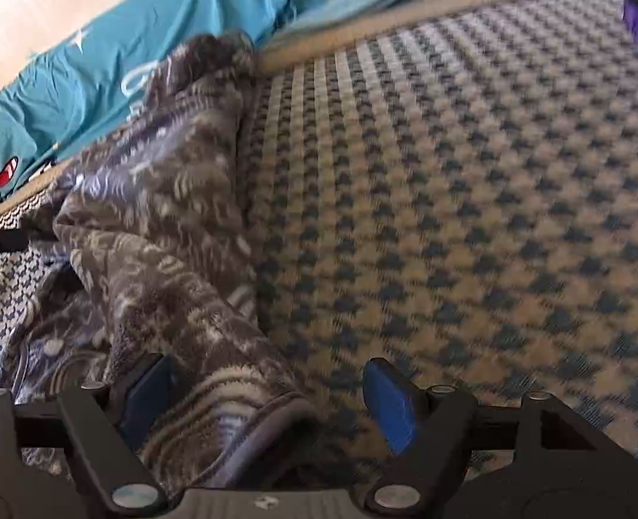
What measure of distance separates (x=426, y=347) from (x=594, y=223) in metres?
0.110

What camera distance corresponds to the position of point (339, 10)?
1.494 ft

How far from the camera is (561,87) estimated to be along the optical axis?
27.8 centimetres

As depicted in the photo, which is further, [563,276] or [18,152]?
[18,152]

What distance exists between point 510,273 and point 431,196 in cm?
7.8

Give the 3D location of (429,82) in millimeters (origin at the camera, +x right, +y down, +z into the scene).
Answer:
(95, -146, 343)

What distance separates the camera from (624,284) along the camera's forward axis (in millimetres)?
167

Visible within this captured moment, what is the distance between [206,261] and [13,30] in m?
0.660

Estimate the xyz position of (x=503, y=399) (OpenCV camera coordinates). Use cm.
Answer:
(7.5, 5.5, 16.0)

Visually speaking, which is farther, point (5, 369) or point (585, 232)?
point (5, 369)

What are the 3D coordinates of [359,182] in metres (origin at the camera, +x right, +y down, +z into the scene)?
(0.027, -0.051, 0.295)

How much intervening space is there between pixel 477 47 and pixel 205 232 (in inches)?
11.62

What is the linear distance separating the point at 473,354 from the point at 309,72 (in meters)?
0.364

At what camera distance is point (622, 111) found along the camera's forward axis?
0.782 feet

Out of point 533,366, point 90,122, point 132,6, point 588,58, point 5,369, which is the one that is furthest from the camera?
point 90,122

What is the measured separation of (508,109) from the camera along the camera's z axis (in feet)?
0.937

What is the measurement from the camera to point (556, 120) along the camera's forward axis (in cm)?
26.0

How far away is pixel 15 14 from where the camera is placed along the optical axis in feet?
1.708

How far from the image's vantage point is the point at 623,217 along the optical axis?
0.190m

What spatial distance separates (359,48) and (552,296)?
14.23 inches

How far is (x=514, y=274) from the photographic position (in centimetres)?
19.9

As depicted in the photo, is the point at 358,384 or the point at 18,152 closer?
the point at 358,384

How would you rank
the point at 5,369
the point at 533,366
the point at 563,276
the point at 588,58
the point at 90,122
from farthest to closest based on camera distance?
the point at 90,122
the point at 588,58
the point at 5,369
the point at 563,276
the point at 533,366
